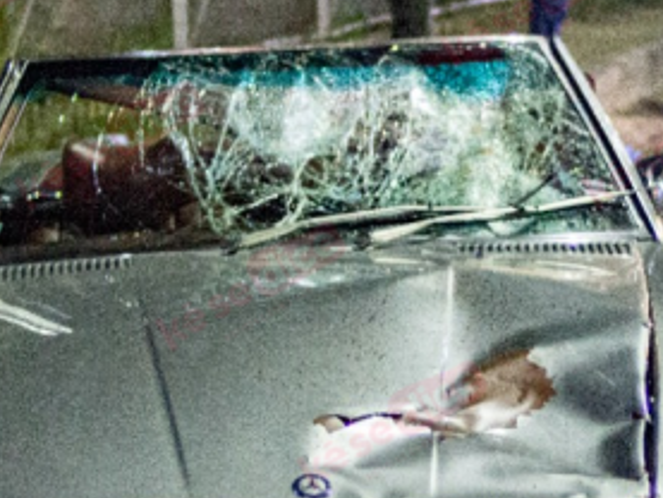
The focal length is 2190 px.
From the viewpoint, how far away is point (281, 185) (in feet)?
16.0

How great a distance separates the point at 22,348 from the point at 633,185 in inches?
57.9

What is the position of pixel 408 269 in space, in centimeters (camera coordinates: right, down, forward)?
(15, 4, 434)

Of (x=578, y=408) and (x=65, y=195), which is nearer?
(x=578, y=408)

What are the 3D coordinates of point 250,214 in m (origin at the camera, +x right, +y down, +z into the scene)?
(-0.18, -0.08, 4.80)

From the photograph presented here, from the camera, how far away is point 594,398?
368 centimetres

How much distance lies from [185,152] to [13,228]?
1.39 feet

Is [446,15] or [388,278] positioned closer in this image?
[388,278]

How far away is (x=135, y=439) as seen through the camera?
11.7 ft

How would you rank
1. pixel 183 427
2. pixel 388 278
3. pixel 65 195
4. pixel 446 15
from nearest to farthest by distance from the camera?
1. pixel 183 427
2. pixel 388 278
3. pixel 65 195
4. pixel 446 15

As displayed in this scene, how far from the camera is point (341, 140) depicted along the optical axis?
497 cm

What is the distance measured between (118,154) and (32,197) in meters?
0.24

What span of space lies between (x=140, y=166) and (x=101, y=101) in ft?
1.00

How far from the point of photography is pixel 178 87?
5.10 m

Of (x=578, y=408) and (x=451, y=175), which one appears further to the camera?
(x=451, y=175)

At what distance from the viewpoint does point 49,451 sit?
356 centimetres

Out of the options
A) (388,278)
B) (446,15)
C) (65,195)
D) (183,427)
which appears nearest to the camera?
(183,427)

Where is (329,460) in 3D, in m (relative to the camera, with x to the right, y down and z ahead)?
(0.00, 0.33, 3.45)

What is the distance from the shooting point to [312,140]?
16.3ft

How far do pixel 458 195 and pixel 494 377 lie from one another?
1.07m

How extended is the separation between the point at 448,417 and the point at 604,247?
39.4 inches

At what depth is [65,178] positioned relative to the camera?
17.0ft

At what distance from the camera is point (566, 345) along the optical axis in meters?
3.90
